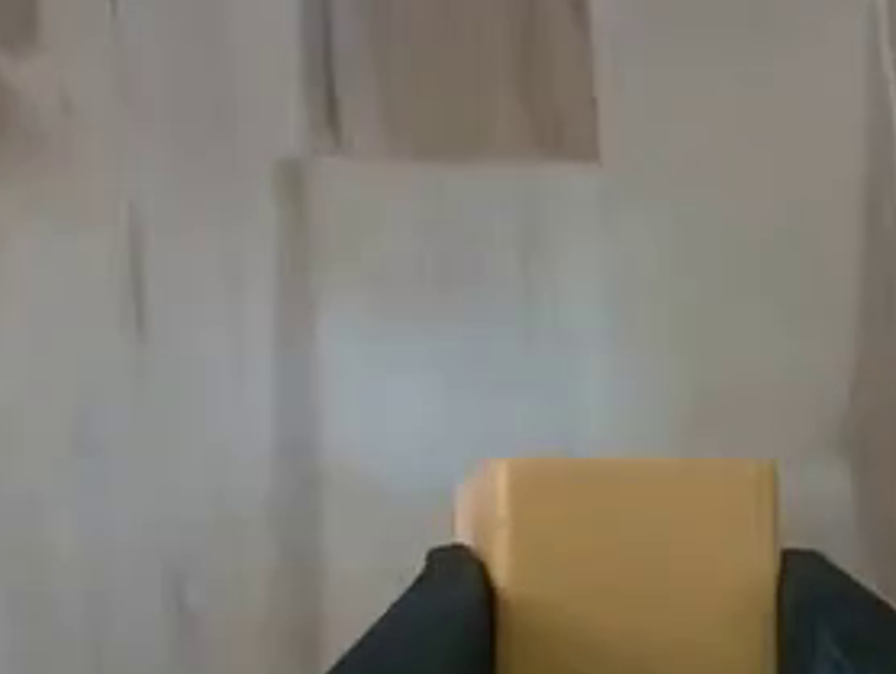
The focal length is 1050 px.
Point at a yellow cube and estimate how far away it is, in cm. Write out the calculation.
Pixel: (626, 546)
Opposite edges: (496, 620), (770, 613)
Span in pixels = sqrt((770 - 496)^2 + (620 - 613)^2) = 274 px
Actual span: about 2.5 cm
Depth = focal length * actual span / span in pixels = 1050 * 2.5 / 274 = 9.6 cm
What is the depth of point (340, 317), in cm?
12.9
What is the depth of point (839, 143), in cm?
14.2
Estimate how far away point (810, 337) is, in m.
0.136
